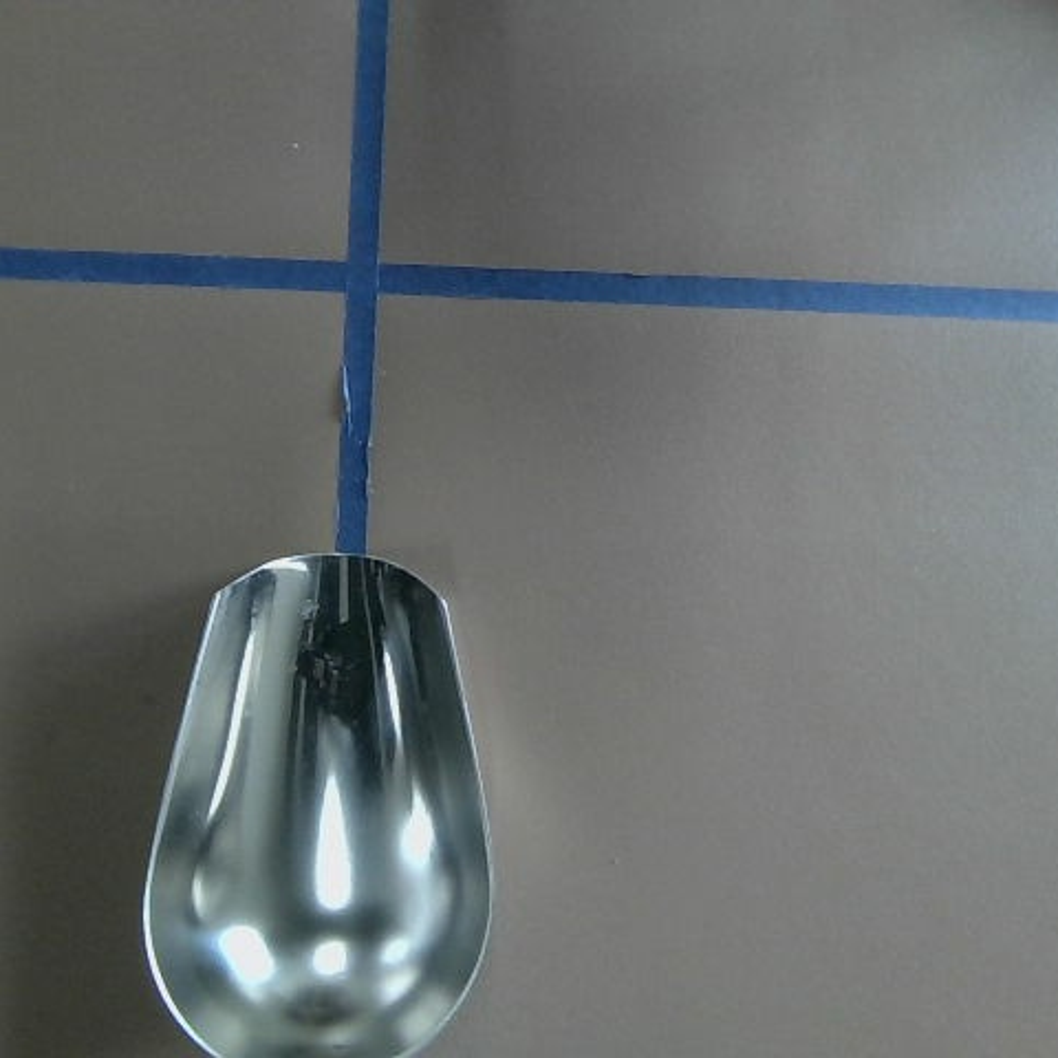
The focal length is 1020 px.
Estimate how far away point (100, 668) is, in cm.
32.5
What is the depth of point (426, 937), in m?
0.30
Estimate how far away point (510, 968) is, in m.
0.33
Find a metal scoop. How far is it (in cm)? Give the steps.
Location: (318, 893)
Endpoints: (162, 805), (481, 805)
Apparent size = 481 - 162 = 319 px
Real size ~ 9.3 cm
Distance = focal length * real size / apparent size = 1020 * 9.3 / 319 = 29.7 cm
